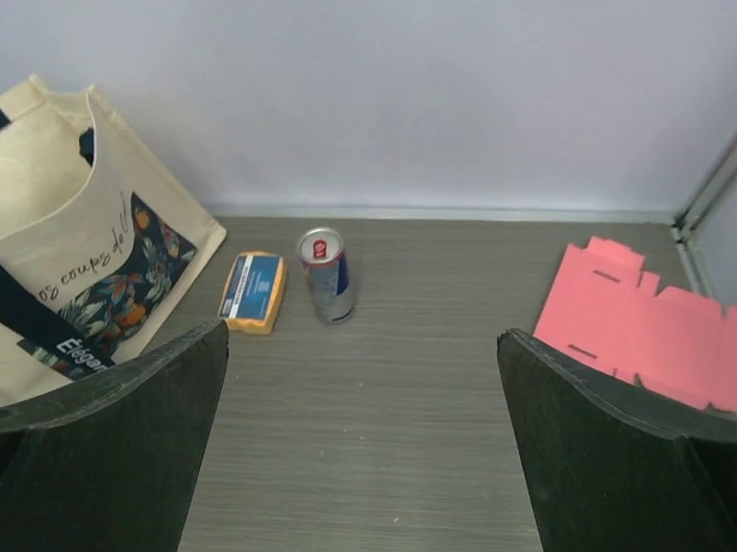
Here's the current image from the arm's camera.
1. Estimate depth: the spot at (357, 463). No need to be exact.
Roughly 0.51 meters.
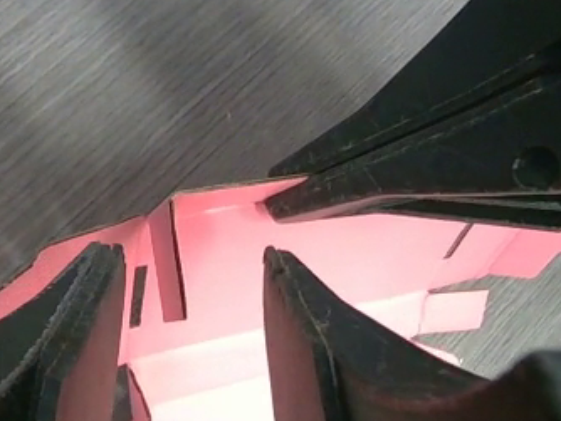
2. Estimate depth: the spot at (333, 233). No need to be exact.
Roughly 0.21 meters.
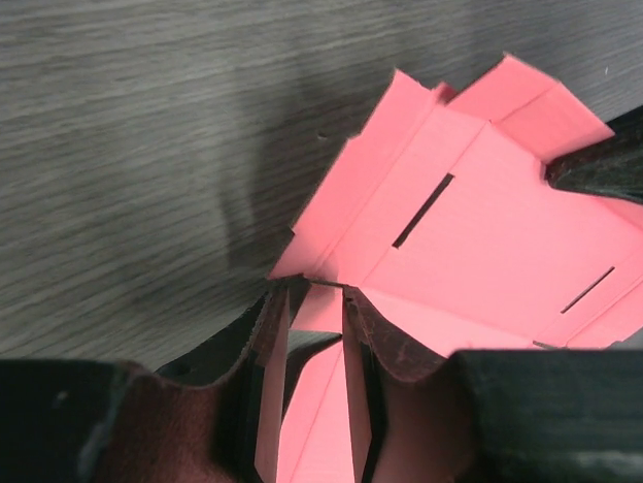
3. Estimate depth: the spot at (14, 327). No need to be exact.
Roughly 0.11 meters.
